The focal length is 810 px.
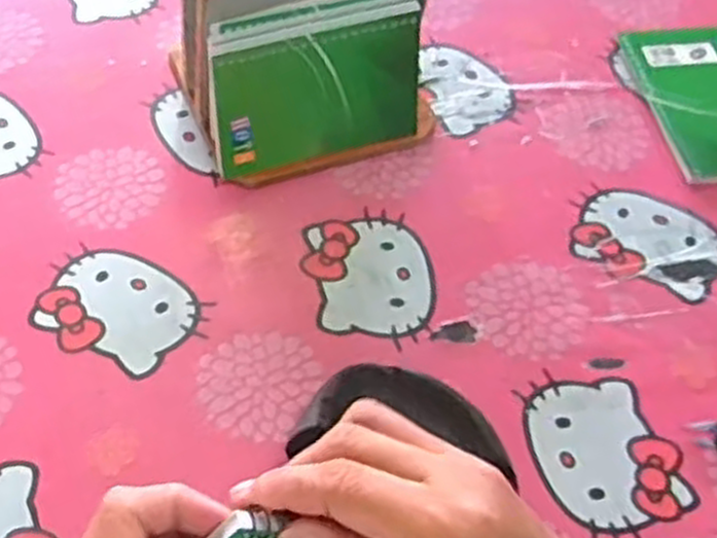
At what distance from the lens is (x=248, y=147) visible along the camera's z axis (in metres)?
0.490

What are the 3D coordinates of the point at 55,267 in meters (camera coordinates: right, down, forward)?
(-0.176, -0.001, 0.448)

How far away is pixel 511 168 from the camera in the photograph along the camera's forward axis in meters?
0.549

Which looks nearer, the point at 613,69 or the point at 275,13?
the point at 275,13

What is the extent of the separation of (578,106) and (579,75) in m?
0.028

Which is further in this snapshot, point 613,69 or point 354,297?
point 613,69

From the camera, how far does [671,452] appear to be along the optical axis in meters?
0.463

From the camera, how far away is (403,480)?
0.263 metres

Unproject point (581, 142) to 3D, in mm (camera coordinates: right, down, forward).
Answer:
(138, -82, 569)

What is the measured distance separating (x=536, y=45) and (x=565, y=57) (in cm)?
2.1

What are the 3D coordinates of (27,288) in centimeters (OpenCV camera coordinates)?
(-18.9, 1.1, 43.7)

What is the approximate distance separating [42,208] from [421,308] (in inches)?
9.14

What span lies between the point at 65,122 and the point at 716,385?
16.15 inches

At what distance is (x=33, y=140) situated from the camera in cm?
49.2

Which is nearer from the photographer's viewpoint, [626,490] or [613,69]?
[626,490]

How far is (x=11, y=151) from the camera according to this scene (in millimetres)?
484

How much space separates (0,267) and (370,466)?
280 mm

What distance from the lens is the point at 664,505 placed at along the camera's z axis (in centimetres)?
44.7

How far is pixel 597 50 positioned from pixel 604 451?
0.982 feet

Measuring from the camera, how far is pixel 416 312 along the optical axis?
0.479 meters

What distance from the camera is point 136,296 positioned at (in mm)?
449
